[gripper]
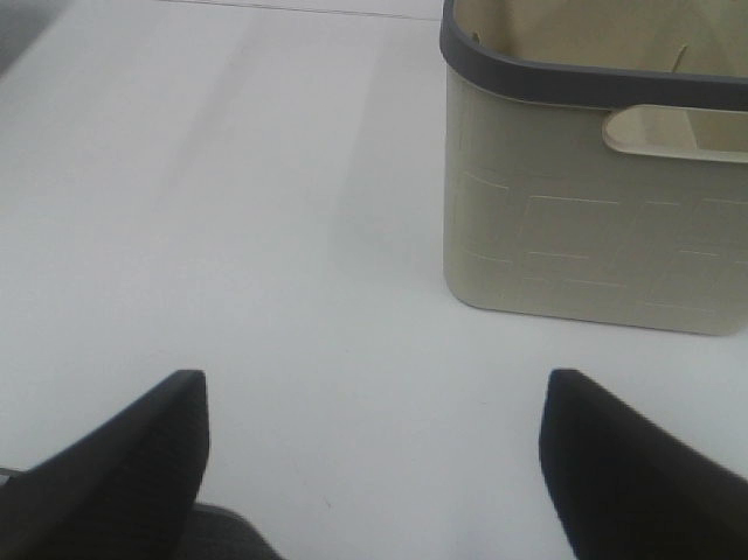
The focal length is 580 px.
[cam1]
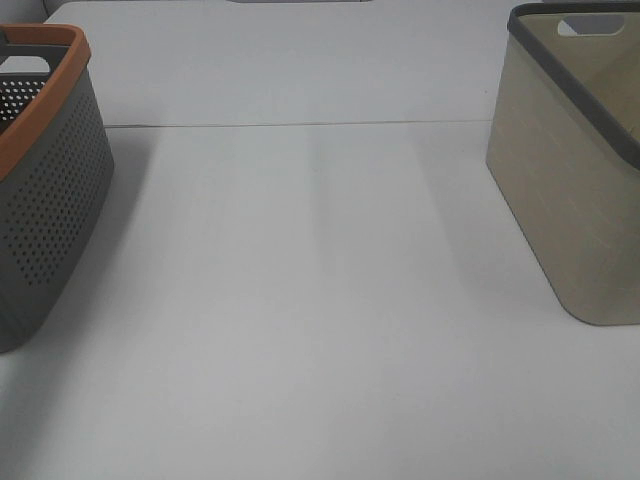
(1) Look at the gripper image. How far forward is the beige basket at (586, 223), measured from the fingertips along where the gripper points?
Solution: About 215 mm along the axis.
